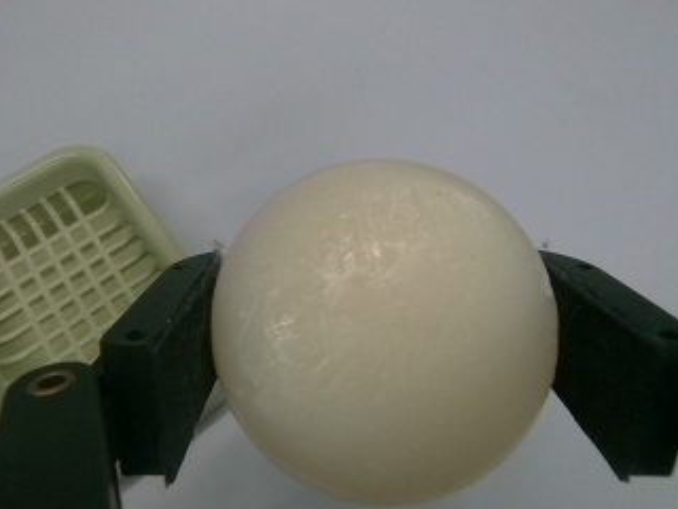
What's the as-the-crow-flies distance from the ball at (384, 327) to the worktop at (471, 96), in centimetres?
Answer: Approx. 20.8 centimetres
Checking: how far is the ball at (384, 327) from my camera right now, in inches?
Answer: Approx. 2.9 inches
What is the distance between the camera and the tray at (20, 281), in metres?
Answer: Approx. 0.177 metres
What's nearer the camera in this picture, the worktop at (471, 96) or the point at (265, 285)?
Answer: The point at (265, 285)
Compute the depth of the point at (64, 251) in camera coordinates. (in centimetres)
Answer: Approx. 18.2 centimetres
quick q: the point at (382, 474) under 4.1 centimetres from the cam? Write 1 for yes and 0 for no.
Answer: 0
